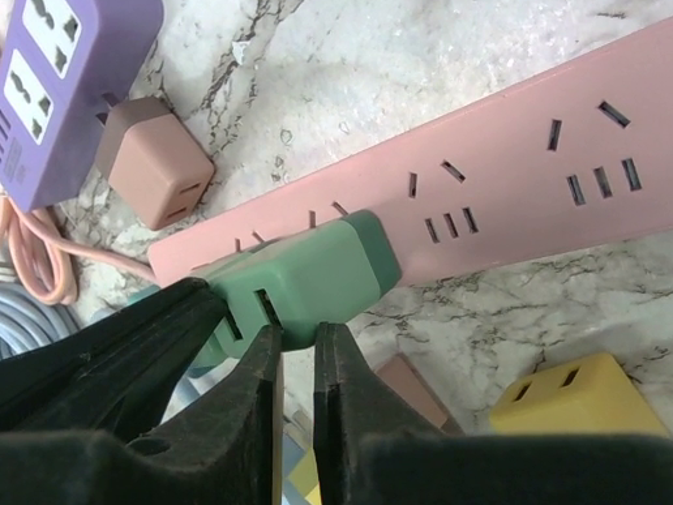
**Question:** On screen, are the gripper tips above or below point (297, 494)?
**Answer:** Above.

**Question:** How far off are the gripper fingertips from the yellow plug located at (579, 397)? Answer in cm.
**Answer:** About 7.9 cm.

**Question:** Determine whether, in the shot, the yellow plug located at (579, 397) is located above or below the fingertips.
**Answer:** Below.

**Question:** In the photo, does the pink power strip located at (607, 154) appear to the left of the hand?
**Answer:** No.

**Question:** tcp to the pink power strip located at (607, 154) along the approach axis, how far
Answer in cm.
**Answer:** About 1.9 cm.

